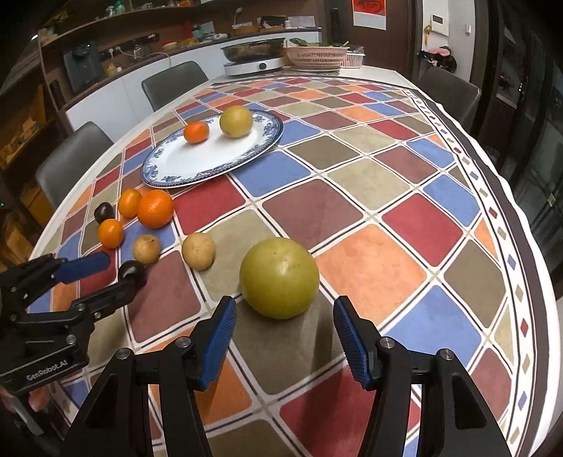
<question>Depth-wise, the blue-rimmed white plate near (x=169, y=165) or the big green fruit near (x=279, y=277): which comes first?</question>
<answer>the big green fruit</answer>
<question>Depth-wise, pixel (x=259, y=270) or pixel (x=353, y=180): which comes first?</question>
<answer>pixel (x=259, y=270)</answer>
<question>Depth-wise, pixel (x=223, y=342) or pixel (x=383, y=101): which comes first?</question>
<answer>pixel (x=223, y=342)</answer>
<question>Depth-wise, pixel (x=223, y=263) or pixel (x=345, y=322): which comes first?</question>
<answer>pixel (x=345, y=322)</answer>
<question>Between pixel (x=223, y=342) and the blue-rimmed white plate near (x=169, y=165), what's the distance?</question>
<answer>10.4 inches</answer>
